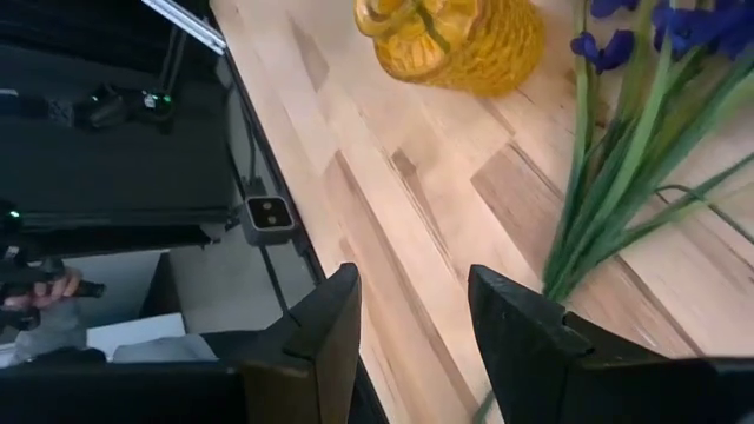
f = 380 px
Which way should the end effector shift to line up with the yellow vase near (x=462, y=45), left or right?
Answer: right
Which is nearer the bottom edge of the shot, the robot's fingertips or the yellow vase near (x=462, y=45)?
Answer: The robot's fingertips are nearer the bottom of the shot than the yellow vase near (x=462, y=45).
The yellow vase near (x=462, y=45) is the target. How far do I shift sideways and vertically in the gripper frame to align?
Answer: It's 2.6 cm to the right and 6.7 cm up in the gripper's frame.
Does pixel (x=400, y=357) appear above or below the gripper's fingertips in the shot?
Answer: In the shot, pixel (x=400, y=357) is below the gripper's fingertips.
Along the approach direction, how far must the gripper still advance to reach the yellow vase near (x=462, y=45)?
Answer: 10.1 cm along the approach axis.
